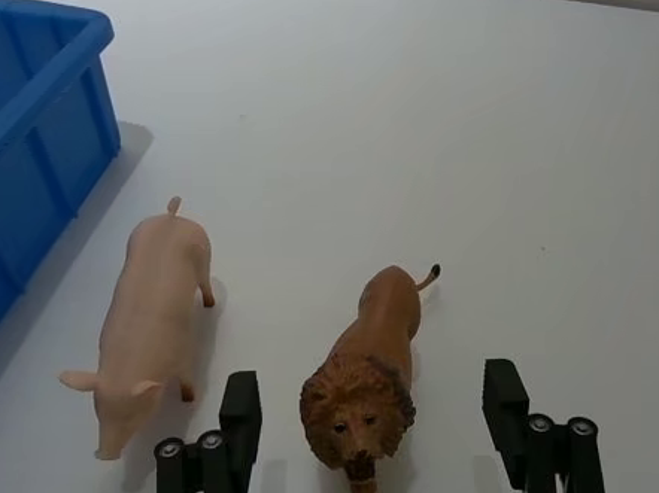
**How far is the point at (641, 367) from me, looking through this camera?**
24 cm, roughly.

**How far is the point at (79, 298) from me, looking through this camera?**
26 cm, roughly.

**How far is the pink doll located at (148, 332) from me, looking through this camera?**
20 cm, roughly.

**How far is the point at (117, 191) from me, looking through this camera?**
31 cm, roughly.

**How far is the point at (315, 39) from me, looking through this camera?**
41 cm, roughly.

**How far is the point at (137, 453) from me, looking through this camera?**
22 cm, roughly.

